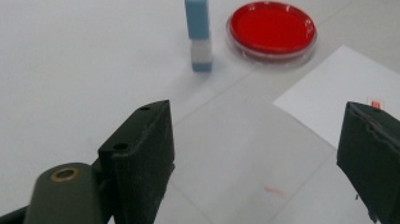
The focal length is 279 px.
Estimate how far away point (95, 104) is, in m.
0.199
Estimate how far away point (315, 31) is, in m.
0.242
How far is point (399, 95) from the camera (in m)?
0.220
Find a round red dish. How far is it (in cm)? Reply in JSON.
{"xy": [272, 28], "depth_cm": 24.3}
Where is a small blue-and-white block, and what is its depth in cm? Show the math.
Pixel: (197, 33)
Edges: (189, 33), (210, 32)
Span in the image = sqrt((210 - 189)^2 + (33 - 32)^2) = 21 px
Actual span: about 1.4 cm
Depth = focal length * actual span / span in the image = 279 * 1.4 / 21 = 18.6 cm
